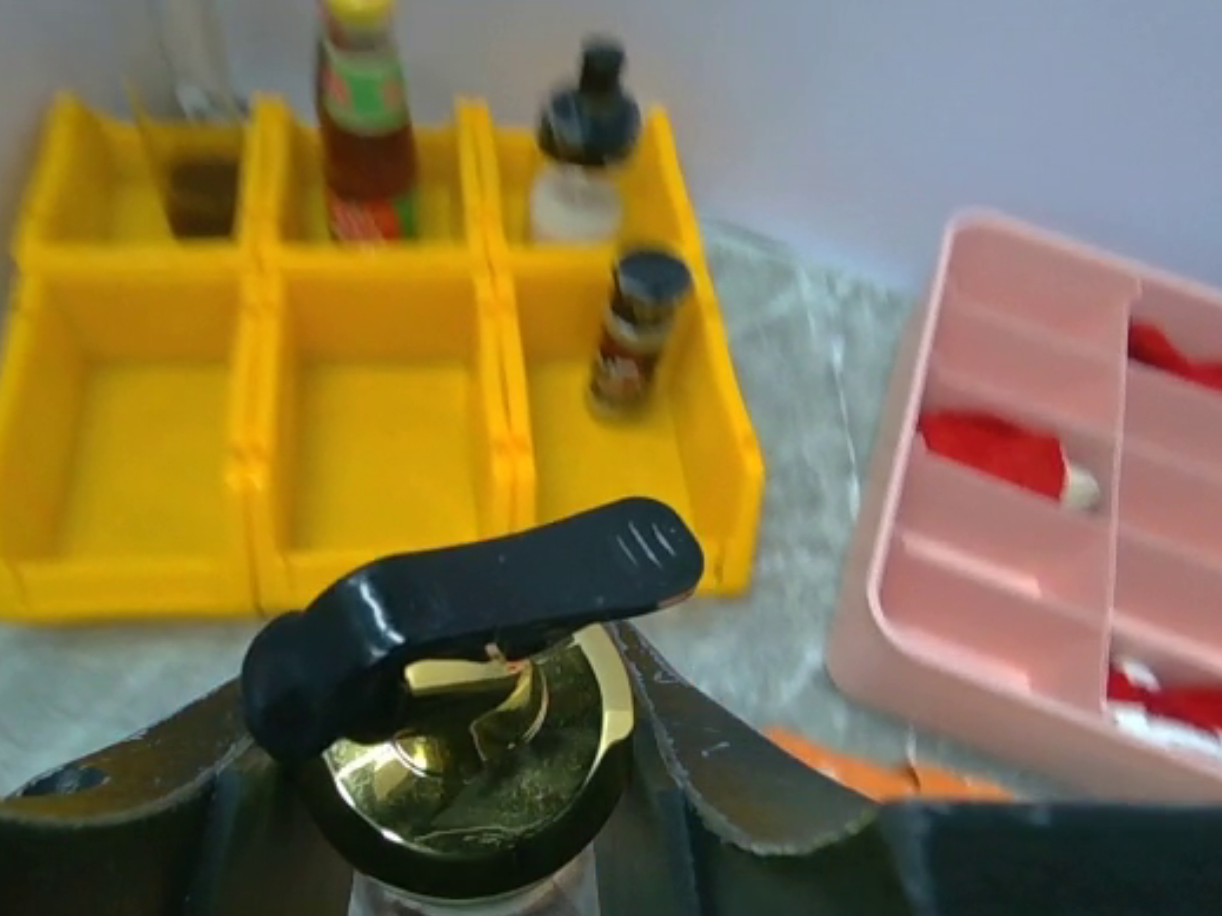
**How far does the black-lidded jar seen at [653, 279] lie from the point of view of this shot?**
46.1 centimetres

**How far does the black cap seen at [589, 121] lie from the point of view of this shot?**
50.5 centimetres

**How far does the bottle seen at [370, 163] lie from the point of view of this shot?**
47.8 centimetres

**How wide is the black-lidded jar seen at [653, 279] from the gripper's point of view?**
3.3 centimetres

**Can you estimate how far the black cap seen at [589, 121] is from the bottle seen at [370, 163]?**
12.4 centimetres

